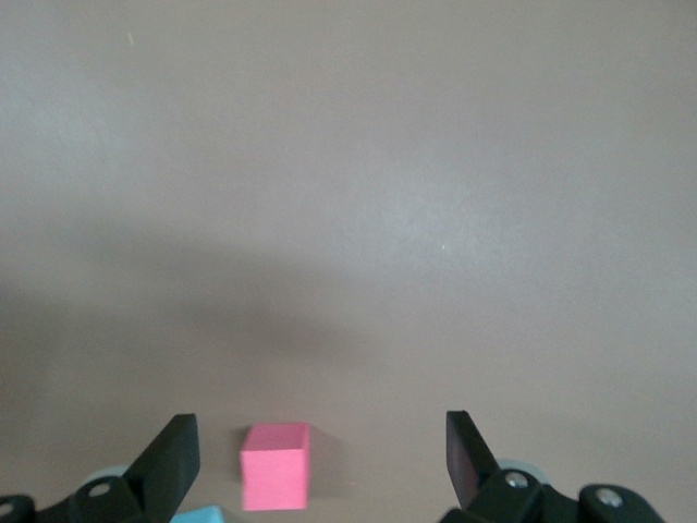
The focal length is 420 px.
The segment joining the surface at <88, 20> and the surface at <411, 369> has a length of 0.496 metres.
The real-world distance between the surface at <576, 124> and the surface at <587, 393> is approximately 0.290 metres.
The range from the camera to the surface at <88, 20> is 0.429 metres.
The Euclidean distance from the surface at <624, 49> to the surface at <536, 239> measures 0.217 metres.
Along the camera's viewing axis, the surface at <411, 369> is 0.454 metres out.
The distance from the camera to the surface at <248, 20> comes out to 0.431 metres.
The surface at <624, 49> appears at a camera distance of 0.436 metres.
The surface at <587, 393> has a depth from the camera of 0.458 metres.
